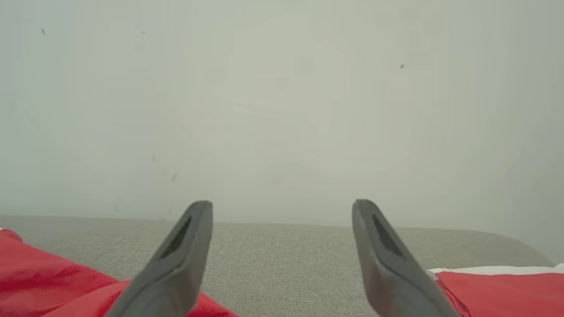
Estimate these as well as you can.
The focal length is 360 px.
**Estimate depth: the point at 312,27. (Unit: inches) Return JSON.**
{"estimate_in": 21.0}

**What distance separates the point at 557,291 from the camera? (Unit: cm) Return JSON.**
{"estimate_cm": 27.7}

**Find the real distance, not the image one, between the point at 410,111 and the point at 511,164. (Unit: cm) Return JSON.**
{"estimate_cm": 20.0}

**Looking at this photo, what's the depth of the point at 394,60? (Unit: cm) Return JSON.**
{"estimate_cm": 54.0}

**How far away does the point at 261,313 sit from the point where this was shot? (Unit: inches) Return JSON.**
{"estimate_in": 11.7}

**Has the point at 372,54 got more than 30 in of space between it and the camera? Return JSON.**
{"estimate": false}

